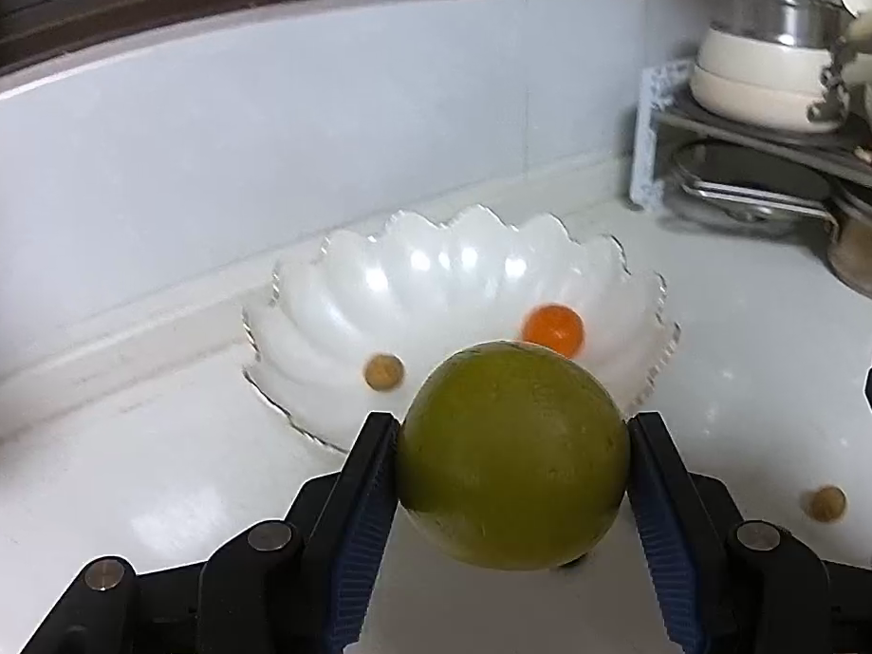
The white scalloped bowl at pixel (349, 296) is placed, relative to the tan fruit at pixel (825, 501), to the left in this shot.
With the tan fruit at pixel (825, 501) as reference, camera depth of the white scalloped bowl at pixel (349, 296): farther.
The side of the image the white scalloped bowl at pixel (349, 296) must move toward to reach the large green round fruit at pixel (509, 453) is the right.
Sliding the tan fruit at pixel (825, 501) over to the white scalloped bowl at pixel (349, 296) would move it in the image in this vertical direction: up.
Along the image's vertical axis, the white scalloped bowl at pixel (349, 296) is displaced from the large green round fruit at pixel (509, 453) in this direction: up.
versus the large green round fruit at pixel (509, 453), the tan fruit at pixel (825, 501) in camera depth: farther
